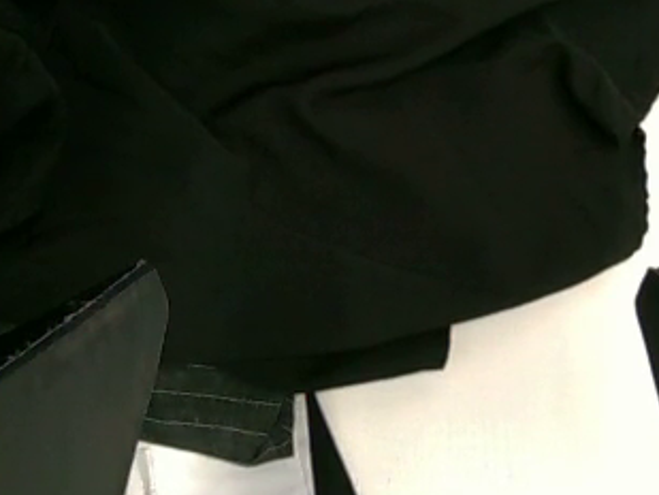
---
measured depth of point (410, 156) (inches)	14.3
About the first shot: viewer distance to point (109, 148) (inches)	12.9
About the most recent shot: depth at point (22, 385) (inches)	4.0
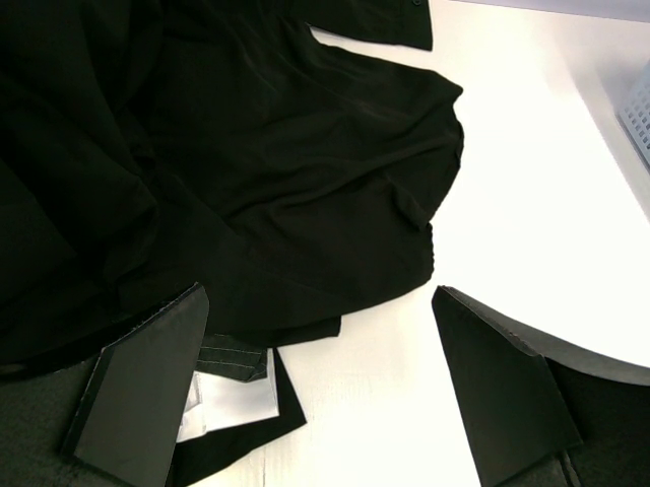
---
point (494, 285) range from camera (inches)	15.9
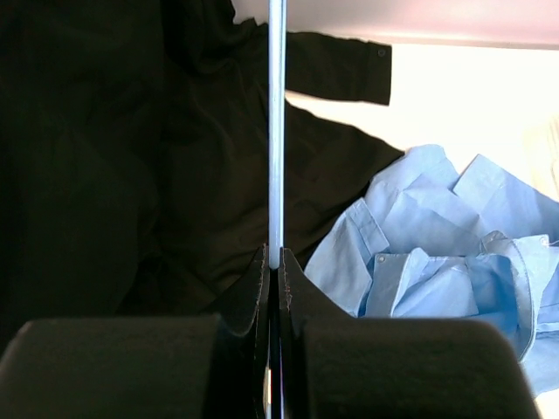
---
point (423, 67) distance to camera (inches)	22.8
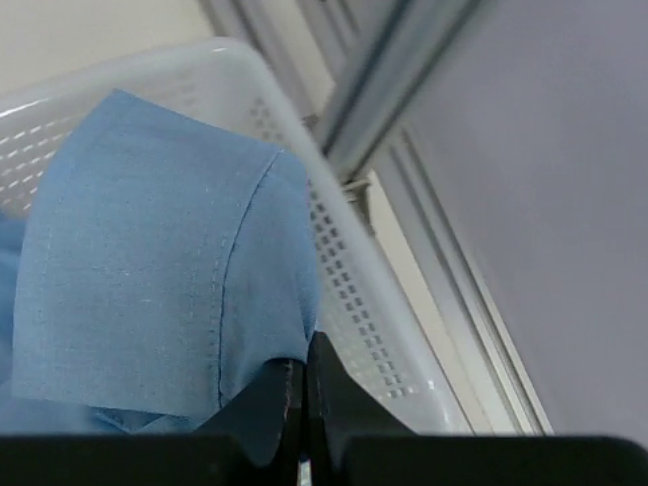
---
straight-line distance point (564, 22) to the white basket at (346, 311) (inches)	9.5
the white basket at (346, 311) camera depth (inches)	15.2
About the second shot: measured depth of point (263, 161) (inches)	14.1
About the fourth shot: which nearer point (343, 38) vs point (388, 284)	point (388, 284)
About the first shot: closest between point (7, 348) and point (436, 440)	point (7, 348)
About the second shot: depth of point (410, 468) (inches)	12.6
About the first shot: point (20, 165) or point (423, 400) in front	point (20, 165)
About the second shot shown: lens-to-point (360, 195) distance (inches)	15.8
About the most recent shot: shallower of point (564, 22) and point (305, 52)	point (564, 22)
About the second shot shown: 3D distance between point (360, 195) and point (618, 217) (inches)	12.8
